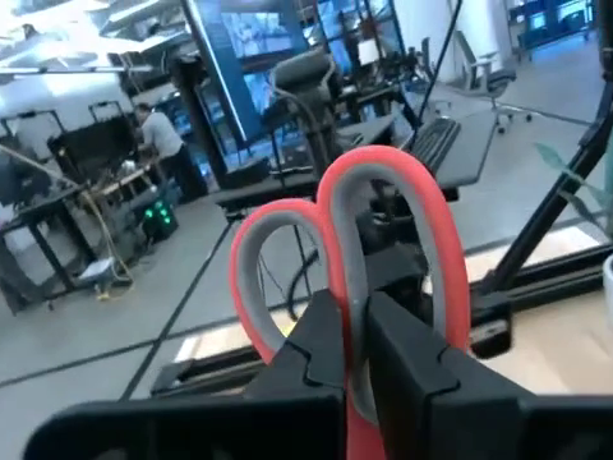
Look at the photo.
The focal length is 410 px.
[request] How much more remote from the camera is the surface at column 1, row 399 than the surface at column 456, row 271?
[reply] 258.6 cm
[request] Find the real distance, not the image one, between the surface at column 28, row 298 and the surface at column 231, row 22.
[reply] 410.3 cm
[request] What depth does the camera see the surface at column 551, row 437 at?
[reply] 3.5 cm
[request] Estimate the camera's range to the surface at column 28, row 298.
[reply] 408.7 cm
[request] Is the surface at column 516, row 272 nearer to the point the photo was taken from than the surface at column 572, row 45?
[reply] yes
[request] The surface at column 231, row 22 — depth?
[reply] 109.8 cm
